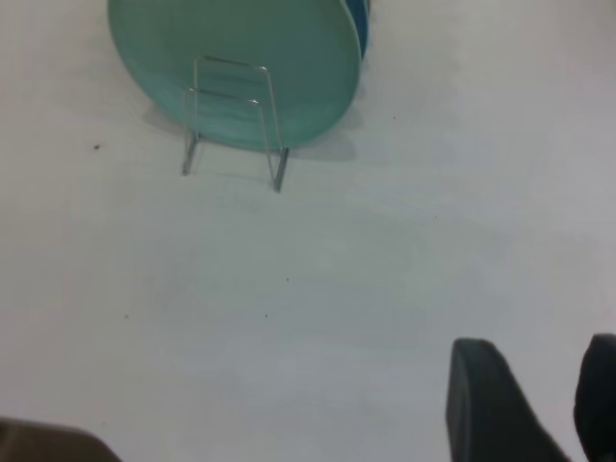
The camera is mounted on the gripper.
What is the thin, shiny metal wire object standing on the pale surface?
It is a small wire rack holding plates upright.
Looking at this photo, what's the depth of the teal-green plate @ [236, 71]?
From where the picture was taken, the teal-green plate @ [236, 71] is about 49.1 cm away.
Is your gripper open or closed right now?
Open
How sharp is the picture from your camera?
The image is somewhat soft and slightly blurry, though the main objects are still easy to make out.
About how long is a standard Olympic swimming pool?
50 metres
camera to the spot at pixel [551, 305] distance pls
The estimated depth of the spot at pixel [551, 305] from the camera is 47.1 cm.
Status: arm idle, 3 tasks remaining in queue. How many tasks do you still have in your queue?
3 tasks
